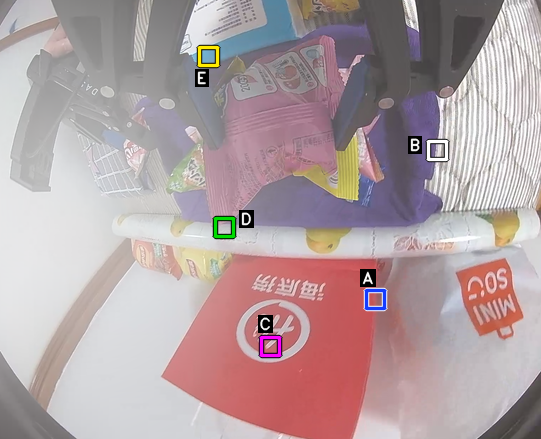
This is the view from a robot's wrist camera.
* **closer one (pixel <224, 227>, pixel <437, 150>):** pixel <437, 150>
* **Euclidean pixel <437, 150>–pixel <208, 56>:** 25.5 cm
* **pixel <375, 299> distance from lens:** 22.7 cm
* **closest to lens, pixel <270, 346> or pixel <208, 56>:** pixel <208, 56>
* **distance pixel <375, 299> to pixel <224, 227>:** 22.9 cm
